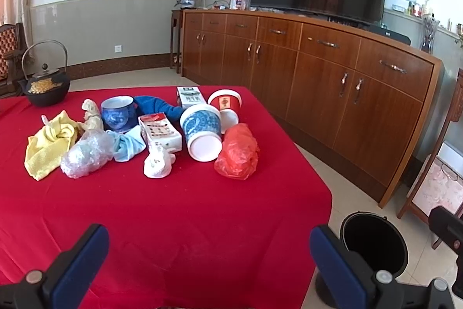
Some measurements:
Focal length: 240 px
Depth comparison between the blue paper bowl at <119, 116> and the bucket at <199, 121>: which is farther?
the blue paper bowl

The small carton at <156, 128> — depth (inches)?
approx. 16.0 inches

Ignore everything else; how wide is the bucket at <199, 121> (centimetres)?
approx. 5.9 centimetres

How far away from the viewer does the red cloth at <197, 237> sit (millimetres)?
approx. 329 millimetres

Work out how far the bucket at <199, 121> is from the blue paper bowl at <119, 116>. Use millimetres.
approx. 172 millimetres

